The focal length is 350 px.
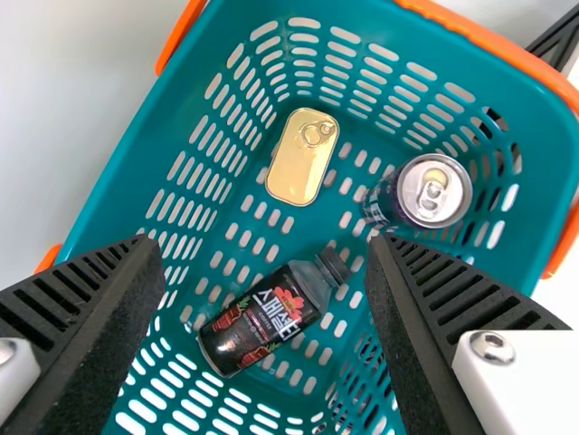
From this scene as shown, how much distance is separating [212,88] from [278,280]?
183 mm

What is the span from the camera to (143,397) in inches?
11.78

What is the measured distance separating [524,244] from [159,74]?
0.248 m

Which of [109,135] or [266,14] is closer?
[266,14]

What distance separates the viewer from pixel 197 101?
25.6 cm

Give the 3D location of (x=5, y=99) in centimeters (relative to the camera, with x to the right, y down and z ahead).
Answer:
(-22.9, -9.1, 28.3)

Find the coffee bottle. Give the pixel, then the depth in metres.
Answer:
(264, 317), 0.337 metres

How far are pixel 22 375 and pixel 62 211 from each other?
274 millimetres

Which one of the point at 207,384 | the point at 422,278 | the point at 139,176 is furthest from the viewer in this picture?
the point at 207,384

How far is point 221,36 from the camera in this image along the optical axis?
24.4 cm

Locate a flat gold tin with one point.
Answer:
(303, 156)

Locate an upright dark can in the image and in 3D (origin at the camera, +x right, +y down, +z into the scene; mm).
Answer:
[432,192], at (105, -14, 257)

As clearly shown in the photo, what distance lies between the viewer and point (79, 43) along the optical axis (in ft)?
0.930

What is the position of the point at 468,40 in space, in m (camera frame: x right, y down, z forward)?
(0.121, -0.116, 0.237)

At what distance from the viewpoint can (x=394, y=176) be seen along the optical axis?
0.869 feet

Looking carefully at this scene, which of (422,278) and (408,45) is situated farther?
(408,45)

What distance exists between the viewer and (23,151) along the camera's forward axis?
0.935ft

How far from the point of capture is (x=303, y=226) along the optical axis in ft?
1.346

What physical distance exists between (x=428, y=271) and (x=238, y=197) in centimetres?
33.2

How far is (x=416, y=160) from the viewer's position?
25.9 centimetres
